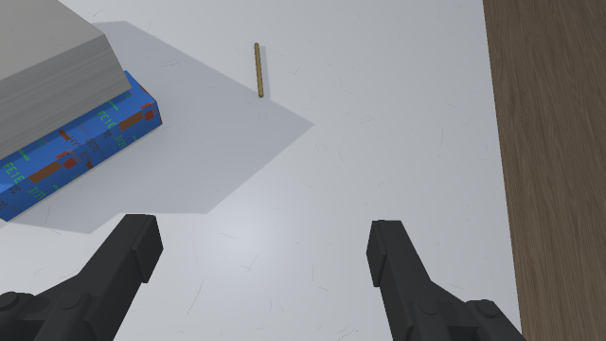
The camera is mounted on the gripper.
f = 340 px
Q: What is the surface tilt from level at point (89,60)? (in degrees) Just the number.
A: 72
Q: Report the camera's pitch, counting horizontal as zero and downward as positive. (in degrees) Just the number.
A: 62
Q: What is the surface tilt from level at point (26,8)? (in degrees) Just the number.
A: 18
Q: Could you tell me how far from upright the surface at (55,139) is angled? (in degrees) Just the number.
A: 90
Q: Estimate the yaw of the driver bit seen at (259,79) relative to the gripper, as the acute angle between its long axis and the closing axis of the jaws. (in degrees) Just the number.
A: 82
